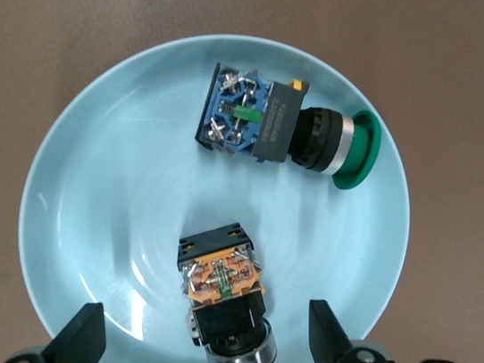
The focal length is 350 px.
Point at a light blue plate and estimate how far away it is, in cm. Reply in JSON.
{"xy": [123, 183], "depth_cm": 16.7}
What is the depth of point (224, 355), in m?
0.15
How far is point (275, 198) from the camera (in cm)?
18.0
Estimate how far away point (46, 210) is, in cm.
15.7
